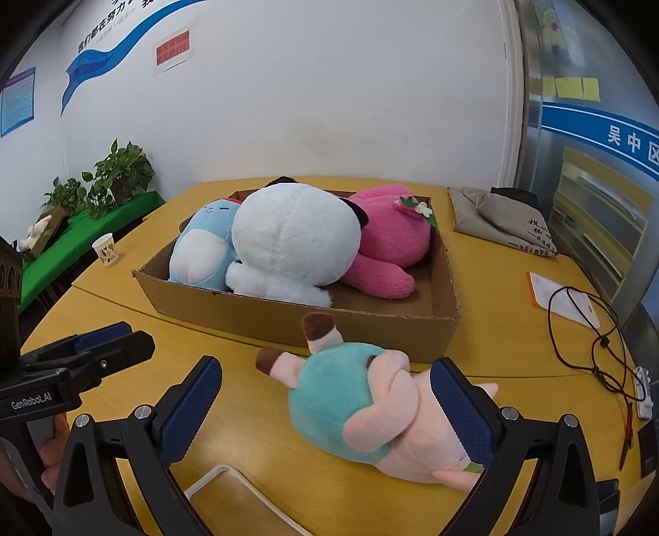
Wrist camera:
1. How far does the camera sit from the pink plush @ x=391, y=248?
0.356 meters
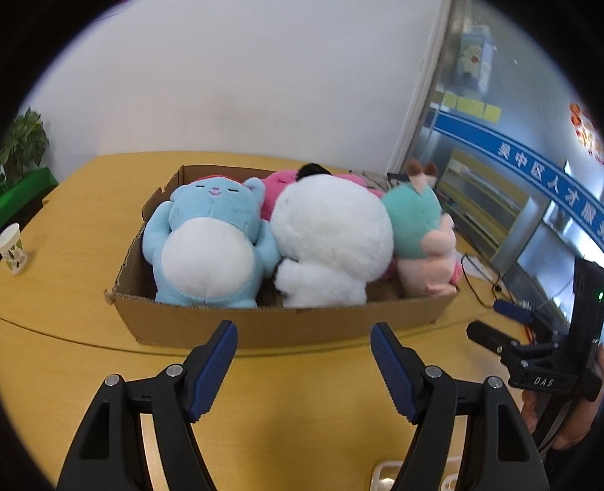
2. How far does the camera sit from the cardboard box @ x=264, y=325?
0.205 meters
